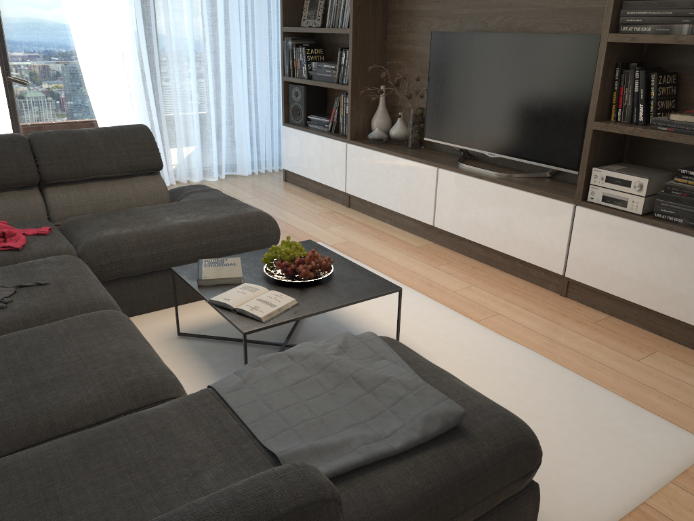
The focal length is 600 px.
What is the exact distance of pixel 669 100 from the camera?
279 centimetres

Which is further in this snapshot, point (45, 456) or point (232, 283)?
point (232, 283)

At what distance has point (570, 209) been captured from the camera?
9.98ft

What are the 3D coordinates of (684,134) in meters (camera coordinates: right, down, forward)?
(1.43, -0.53, 2.54)

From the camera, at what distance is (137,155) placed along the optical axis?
336cm

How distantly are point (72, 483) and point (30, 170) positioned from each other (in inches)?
89.4

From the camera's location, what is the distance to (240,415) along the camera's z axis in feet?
4.81

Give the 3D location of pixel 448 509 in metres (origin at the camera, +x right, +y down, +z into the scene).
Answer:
(0.22, 0.55, 1.32)

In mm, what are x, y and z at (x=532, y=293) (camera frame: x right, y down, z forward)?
(999, 177, 3241)

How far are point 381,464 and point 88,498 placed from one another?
611mm

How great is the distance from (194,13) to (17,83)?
4.93 feet

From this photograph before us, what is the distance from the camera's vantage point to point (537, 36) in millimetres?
3234

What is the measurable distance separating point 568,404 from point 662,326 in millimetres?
861

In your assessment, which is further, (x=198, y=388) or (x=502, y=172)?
(x=502, y=172)

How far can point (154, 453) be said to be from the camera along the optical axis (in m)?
1.35

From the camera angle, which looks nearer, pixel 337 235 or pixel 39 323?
pixel 39 323

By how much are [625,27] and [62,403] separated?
2.70 m

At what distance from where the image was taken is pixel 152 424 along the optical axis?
1449 mm

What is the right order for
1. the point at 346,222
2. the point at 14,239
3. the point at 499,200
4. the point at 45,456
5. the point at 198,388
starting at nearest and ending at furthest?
the point at 45,456
the point at 198,388
the point at 14,239
the point at 499,200
the point at 346,222

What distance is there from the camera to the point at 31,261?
2.42 m

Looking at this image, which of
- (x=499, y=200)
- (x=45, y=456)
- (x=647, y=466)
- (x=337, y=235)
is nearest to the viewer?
(x=45, y=456)

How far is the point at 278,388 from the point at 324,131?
141 inches

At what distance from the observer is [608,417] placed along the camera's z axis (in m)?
2.18
